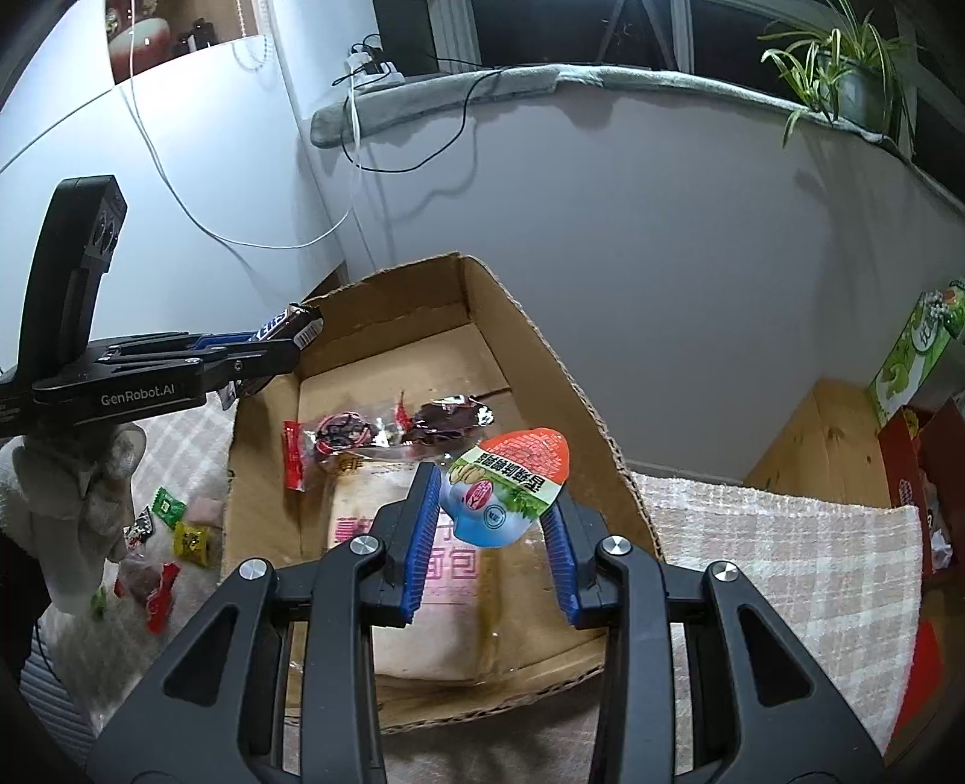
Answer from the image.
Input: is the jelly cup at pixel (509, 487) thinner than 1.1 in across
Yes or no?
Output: no
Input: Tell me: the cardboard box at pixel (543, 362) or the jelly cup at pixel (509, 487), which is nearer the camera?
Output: the jelly cup
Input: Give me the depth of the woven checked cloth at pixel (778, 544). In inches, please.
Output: 5.6 in
